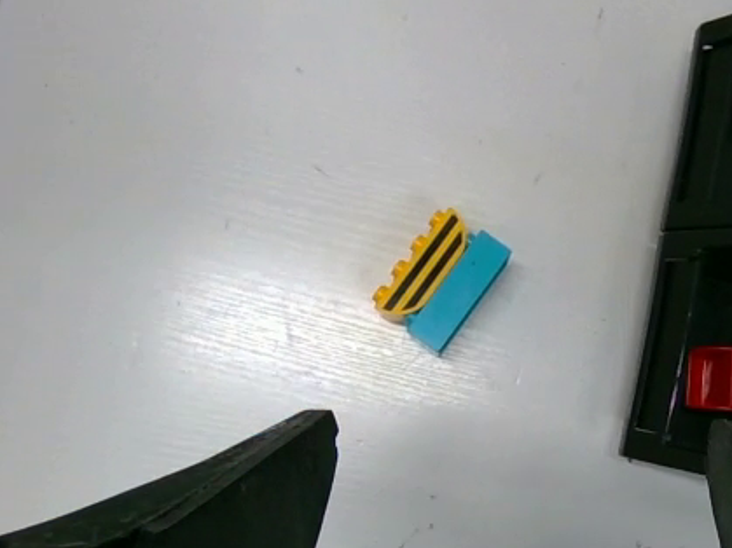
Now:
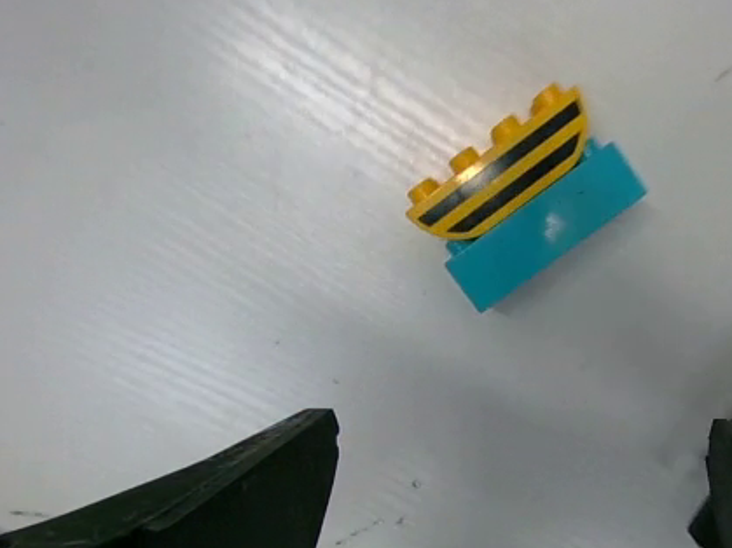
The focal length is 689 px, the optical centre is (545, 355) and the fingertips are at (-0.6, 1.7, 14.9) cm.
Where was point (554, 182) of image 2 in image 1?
[456, 262]
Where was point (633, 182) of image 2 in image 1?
[502, 248]
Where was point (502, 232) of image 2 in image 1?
[434, 301]
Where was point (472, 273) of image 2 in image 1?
[424, 331]
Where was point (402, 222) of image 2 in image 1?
[373, 313]
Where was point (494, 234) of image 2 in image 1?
[430, 303]
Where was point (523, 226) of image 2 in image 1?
[445, 293]
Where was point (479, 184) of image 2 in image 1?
[412, 277]
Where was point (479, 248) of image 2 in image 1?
[424, 315]
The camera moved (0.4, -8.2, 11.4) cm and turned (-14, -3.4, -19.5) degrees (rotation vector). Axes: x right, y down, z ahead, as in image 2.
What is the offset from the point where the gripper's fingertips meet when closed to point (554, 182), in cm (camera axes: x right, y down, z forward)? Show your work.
In image 1: (456, 262)
Lens distortion: small
Without the rotation = (456, 262) rotated by (14, 3.4, 19.5) degrees = (560, 65)
Parallax in y = 65 − 182 = -117 px
Pixels from centre = 65 − 355 = -290 px
Depth = (focal length × move down − pixels from centre × move ahead) ÷ parallax = (689 × (-8.2) − (-290) × 11.4) ÷ (-117) = (-5649.8 − (-3306)) ÷ (-117) = -2343.8 ÷ (-117) = 20.0 cm
Right of the camera = (x − centre x) × depth ÷ focal length = (554 − 545) × 20.0 ÷ 689 = 0.3 cm
Down from the camera = (y − centre y) × depth ÷ focal length = (182 − 355) × 20.0 ÷ 689 = -5.0 cm
From the fingertips = (right, down, depth) − fingertips = (0.3, -5.0, 20.0) − (-0.6, 1.7, 14.9) = (0.9, -6.7, 5.1) cm
Is that point where the fingertips would close? no
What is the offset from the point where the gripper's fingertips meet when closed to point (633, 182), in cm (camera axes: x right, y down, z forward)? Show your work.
In image 1: (502, 248)
Lens distortion: small
Without the rotation = (502, 248) rotated by (14, 3.4, 19.5) degrees = (612, 66)
Parallax in y = 66 − 182 = -116 px
Pixels from centre = 66 − 355 = -289 px
Depth = (focal length × move down − pixels from centre × move ahead) ÷ parallax = (689 × (-8.2) − (-289) × 11.4) ÷ (-116) = (-5649.8 − (-3294.6)) ÷ (-116) = -2355.2 ÷ (-116) = 20.3 cm
Right of the camera = (x − centre x) × depth ÷ focal length = (633 − 545) × 20.3 ÷ 689 = 2.6 cm
Down from the camera = (y − centre y) × depth ÷ focal length = (182 − 355) × 20.3 ÷ 689 = -5.1 cm
From the fingertips = (right, down, depth) − fingertips = (2.6, -5.1, 20.3) − (-0.6, 1.7, 14.9) = (3.2, -6.8, 5.4) cm
Is that point where the fingertips would close? no
